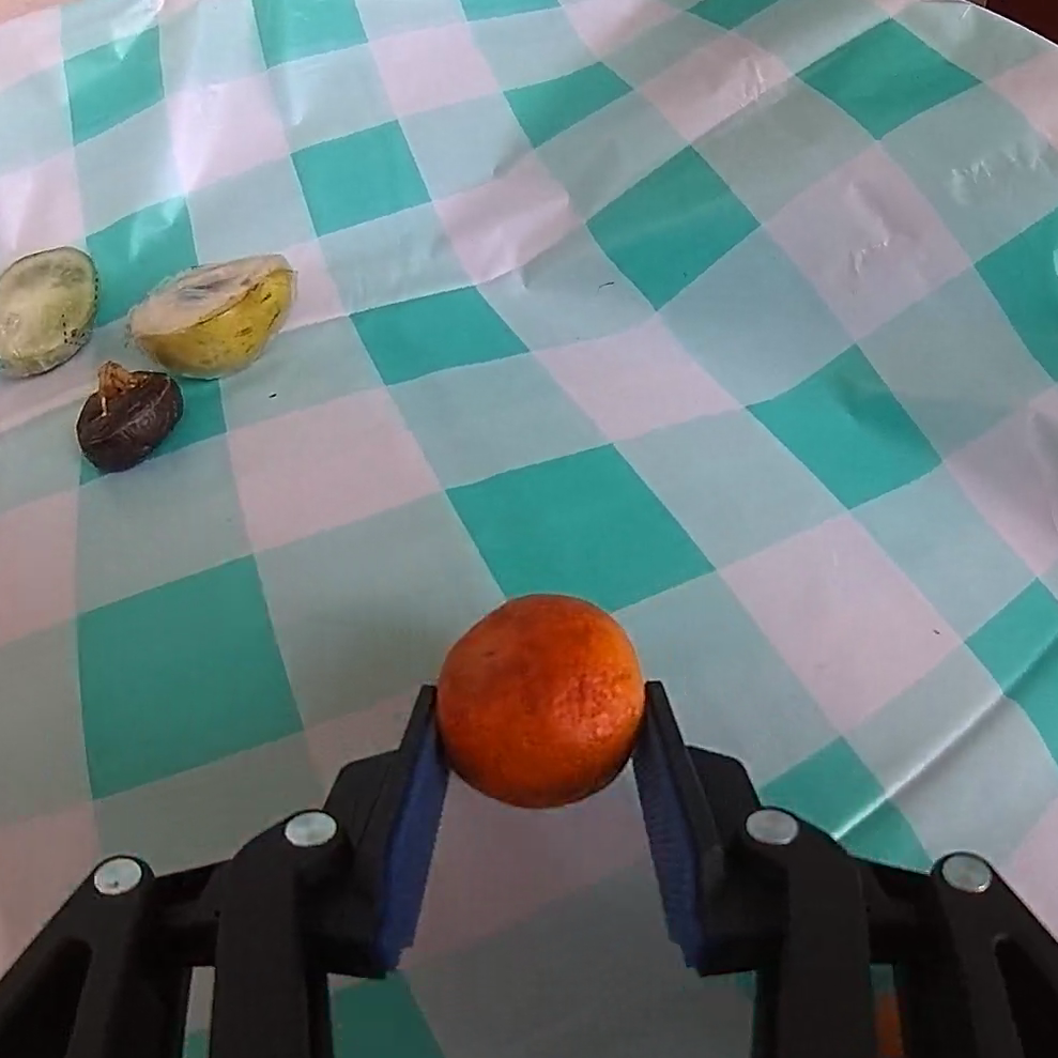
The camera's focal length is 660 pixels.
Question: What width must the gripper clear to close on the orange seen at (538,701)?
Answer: 34 mm

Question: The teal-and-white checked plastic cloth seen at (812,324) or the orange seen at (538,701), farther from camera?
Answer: the teal-and-white checked plastic cloth

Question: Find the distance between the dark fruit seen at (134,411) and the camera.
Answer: 177 mm

